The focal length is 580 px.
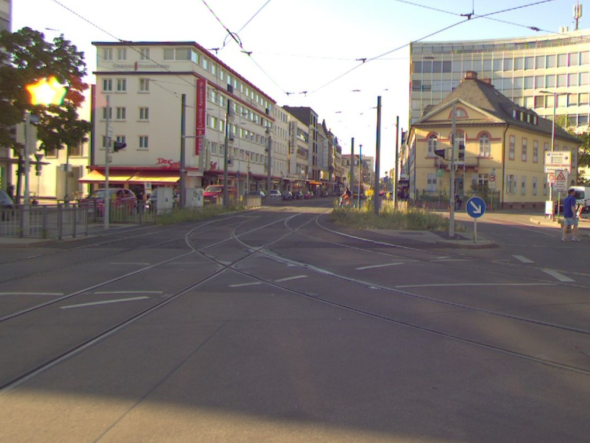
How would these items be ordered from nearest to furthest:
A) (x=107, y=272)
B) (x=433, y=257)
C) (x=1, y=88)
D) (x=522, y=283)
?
(x=522, y=283) → (x=107, y=272) → (x=433, y=257) → (x=1, y=88)

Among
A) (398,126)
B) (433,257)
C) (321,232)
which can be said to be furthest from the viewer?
(398,126)

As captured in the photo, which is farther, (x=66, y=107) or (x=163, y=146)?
(x=163, y=146)

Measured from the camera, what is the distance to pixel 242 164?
79.6 meters

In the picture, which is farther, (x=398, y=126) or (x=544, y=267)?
(x=398, y=126)

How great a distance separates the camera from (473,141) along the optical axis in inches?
2391

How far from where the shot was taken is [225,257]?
1286cm

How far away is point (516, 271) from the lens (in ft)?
36.2

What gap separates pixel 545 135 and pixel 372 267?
212 feet

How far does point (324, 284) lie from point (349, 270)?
5.62 feet

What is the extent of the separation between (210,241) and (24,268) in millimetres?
6249

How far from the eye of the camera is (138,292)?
8620 mm

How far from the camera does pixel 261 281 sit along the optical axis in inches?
382

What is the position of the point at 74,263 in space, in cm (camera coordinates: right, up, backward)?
(-436, -78, -1203)

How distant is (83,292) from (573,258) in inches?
421

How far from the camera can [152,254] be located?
13265mm

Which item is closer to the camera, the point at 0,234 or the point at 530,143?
the point at 0,234

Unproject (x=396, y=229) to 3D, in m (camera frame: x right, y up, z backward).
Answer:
(3.88, -0.31, -21.78)

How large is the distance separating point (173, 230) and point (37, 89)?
20978 millimetres

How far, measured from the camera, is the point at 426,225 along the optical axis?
76.8 ft

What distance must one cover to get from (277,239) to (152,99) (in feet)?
151

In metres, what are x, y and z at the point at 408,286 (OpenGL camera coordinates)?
(1.83, -1.00, -9.23)

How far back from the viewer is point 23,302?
7.95 meters
